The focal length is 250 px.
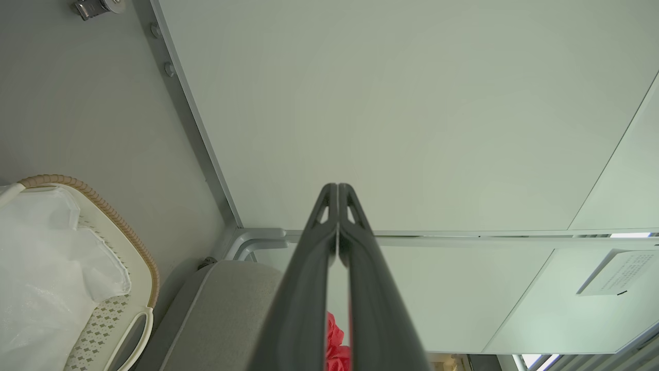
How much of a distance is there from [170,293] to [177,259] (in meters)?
0.086

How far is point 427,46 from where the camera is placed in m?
0.530

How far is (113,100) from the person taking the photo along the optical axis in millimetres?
508

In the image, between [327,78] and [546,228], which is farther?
[546,228]

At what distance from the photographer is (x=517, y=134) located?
1.972ft

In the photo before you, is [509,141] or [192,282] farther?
[192,282]

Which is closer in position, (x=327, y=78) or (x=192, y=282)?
(x=327, y=78)

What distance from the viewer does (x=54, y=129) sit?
399mm

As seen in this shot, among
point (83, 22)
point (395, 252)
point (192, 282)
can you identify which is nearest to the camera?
point (83, 22)

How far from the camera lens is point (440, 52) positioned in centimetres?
53.1

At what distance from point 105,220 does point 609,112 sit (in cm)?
100.6

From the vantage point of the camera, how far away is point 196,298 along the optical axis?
0.628 metres

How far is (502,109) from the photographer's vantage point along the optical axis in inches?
22.64

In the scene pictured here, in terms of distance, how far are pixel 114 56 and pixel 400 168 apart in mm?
722

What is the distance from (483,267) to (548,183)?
1.178 feet

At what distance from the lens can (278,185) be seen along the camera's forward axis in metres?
0.791

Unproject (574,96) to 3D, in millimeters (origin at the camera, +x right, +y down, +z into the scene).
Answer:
(543, -177, 534)

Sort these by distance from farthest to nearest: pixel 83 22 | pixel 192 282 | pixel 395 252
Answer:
pixel 395 252
pixel 192 282
pixel 83 22

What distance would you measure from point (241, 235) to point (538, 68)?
0.979 metres

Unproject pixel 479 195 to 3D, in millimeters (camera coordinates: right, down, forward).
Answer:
(429, 54, 715)

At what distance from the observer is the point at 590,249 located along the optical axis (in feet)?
2.482

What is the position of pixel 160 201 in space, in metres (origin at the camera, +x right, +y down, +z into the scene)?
(-0.430, 0.065, 0.634)

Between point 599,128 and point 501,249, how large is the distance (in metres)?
0.429
